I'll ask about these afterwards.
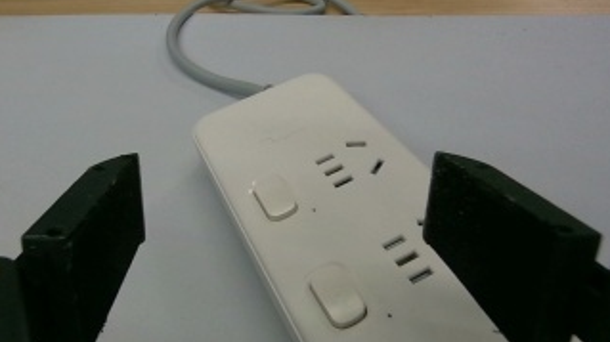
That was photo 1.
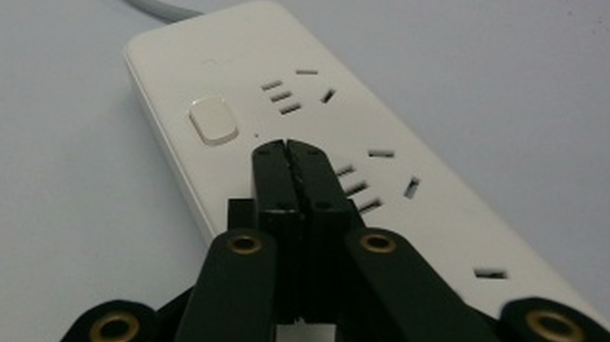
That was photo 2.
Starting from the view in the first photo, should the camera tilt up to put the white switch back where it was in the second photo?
no
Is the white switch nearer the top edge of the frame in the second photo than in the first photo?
yes
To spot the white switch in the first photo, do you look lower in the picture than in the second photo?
yes
